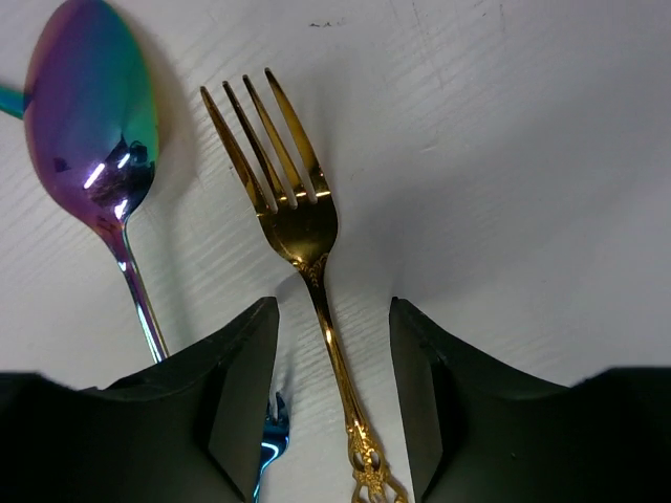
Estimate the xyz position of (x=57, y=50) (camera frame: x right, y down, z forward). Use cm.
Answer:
(-7.9, -5.7, 11.8)

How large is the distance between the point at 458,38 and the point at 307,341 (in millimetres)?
115

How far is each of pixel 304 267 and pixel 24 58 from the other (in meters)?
0.111

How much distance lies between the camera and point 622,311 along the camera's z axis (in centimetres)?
14.9

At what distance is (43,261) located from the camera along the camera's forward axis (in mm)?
153

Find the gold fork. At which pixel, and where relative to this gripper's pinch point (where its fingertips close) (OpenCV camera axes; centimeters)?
[295,215], offset (-1.2, -3.2, -0.9)

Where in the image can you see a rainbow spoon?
(92, 127)

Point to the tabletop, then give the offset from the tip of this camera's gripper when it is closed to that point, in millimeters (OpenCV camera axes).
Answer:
(503, 157), offset (55, -50, -17)

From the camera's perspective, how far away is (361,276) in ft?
0.488

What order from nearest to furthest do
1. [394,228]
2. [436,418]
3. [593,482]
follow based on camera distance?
[593,482] → [436,418] → [394,228]

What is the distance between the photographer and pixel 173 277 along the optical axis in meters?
0.152

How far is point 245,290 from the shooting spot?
0.153 m

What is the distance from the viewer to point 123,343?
0.537 feet

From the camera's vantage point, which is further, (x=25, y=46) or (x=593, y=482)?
(x=25, y=46)

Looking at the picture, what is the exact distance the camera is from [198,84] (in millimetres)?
129

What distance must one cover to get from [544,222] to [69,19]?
0.526 feet

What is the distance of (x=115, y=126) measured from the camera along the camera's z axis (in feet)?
0.387

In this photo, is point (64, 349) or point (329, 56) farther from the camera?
point (64, 349)

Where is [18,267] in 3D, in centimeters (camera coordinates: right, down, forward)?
(-11.8, 0.7, 15.4)

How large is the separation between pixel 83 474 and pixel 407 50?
125 millimetres
